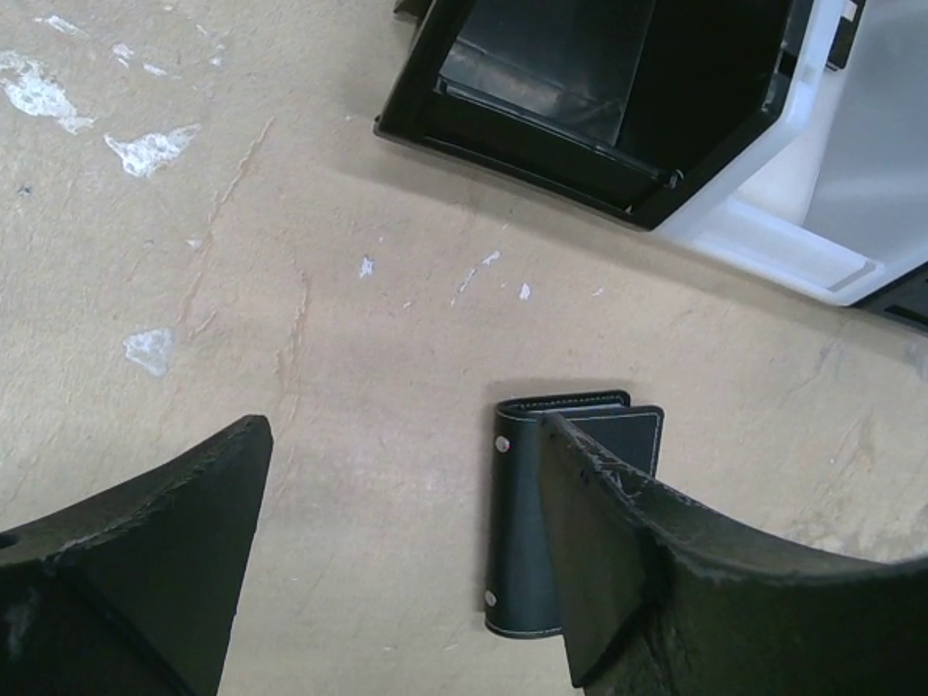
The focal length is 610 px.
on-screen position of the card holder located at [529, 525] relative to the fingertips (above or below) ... below
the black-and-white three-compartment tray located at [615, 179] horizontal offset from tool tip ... right by 3.0 inches
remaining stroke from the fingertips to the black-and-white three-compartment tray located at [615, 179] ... 4.4 inches
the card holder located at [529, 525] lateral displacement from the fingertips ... right by 2.0 inches
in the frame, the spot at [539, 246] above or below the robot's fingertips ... above
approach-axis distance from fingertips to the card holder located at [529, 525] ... 1.3 inches
